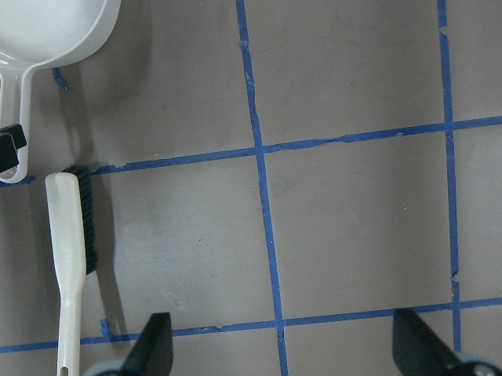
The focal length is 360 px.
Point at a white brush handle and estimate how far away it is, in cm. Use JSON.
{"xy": [61, 184], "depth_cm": 42.8}
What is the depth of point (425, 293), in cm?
48.5
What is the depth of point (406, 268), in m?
0.481
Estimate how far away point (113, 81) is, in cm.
46.2
